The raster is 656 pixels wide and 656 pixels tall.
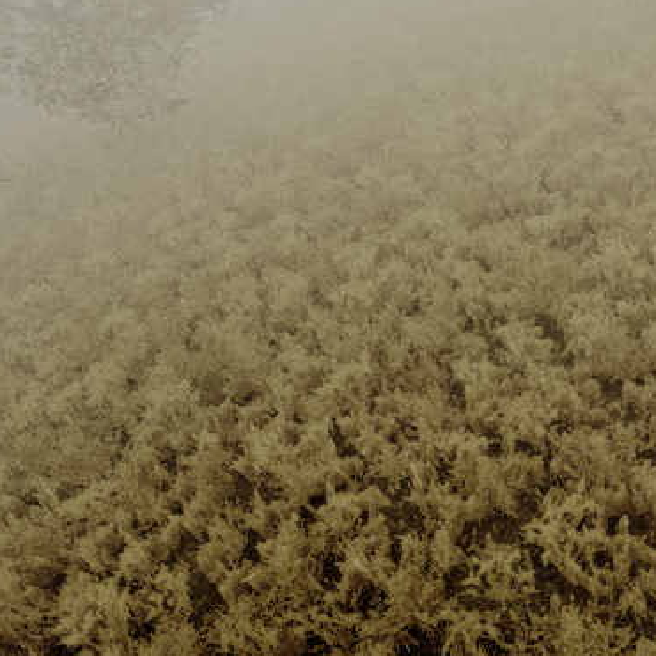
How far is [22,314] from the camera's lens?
10526 millimetres

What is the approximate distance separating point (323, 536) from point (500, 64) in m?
10.7

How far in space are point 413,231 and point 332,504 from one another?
459cm

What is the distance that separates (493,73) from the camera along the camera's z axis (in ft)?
39.0

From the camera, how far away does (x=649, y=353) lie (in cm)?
480

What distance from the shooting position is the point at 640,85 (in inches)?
366

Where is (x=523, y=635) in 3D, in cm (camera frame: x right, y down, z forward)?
(136, 213, 366)

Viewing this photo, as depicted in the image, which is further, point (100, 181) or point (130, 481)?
point (100, 181)

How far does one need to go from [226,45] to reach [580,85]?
835 inches

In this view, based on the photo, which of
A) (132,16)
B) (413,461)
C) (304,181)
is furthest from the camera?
(132,16)

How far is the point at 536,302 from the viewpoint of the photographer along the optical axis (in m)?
5.99

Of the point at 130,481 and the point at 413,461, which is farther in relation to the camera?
the point at 130,481

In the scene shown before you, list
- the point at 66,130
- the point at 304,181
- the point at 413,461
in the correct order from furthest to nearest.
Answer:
the point at 66,130
the point at 304,181
the point at 413,461

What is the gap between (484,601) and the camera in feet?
13.2

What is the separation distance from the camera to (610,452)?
13.7ft

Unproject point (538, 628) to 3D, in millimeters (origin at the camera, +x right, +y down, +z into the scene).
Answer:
(1435, 2051, 3604)

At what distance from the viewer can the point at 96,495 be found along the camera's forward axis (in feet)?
19.1

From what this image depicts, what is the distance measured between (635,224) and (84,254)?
33.4 ft

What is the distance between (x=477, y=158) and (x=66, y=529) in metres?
8.07

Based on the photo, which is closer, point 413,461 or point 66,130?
point 413,461

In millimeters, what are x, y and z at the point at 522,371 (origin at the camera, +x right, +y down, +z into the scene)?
(2041, 461, 5701)

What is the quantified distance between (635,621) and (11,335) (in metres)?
9.53

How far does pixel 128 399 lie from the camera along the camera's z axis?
7.33 m
